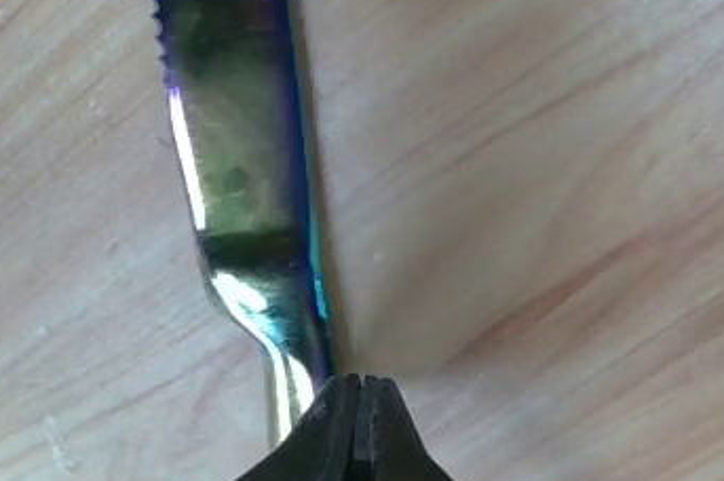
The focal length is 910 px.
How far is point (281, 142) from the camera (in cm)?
13.6
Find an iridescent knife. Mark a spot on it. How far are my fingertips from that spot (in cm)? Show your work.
Where the fingertips would meet: pixel (362, 403), depth ≈ 14.9 cm
Iridescent knife: pixel (241, 140), depth ≈ 13.6 cm
Forward = object depth − fingertip depth = 13.6 − 14.9 = -1.3 cm
Right of the fingertips ≈ -1.8 cm
Down from the fingertips ≈ -4.1 cm
Straight-line distance = √(forward² + right² + down²) = √((-1.3)² + (-1.8)² + (-4.1)²) = 4.7 cm
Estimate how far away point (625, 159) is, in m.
0.132
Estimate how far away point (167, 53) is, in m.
0.133
